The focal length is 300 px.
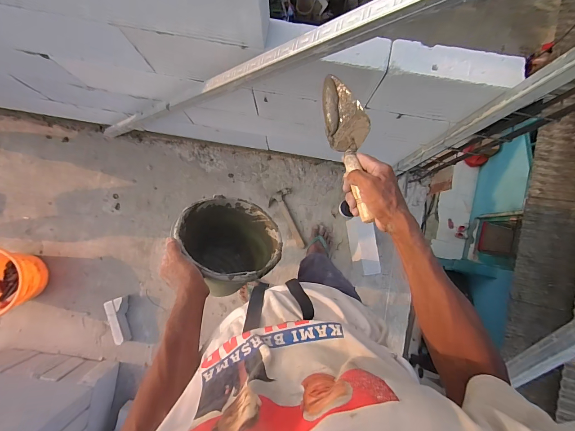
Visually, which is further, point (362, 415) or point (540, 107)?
point (540, 107)

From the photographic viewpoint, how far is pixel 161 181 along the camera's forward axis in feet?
4.740

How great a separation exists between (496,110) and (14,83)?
161.3 cm

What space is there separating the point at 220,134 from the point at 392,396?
1.202 metres

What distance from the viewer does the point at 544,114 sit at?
75.6 centimetres

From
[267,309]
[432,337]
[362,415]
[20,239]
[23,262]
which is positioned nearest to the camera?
[362,415]

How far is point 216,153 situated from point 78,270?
0.867 m

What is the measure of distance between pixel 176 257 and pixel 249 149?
38.19 inches

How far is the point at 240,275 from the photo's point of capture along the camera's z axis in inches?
25.00

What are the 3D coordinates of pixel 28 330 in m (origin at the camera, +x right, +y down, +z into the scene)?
(-1.206, 0.536, 1.388)

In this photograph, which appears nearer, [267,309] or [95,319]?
[267,309]

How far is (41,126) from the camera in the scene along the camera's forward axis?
1.393 m

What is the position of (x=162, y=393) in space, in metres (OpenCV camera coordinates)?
(-0.173, 0.246, 0.412)

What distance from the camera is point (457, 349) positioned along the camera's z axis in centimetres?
37.9

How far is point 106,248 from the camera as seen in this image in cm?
138.2

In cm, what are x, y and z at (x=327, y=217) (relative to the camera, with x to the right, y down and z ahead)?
(19.2, 1.1, 145.1)

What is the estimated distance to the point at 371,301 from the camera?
4.631 feet

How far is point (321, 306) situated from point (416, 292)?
14.5 cm

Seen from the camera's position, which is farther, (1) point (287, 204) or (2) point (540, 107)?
(1) point (287, 204)

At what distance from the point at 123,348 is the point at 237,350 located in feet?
4.289

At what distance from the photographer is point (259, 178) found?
4.762 ft

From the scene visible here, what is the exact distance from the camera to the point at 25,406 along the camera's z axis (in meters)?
1.004

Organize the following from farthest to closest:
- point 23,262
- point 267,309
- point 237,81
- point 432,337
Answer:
point 23,262, point 237,81, point 267,309, point 432,337
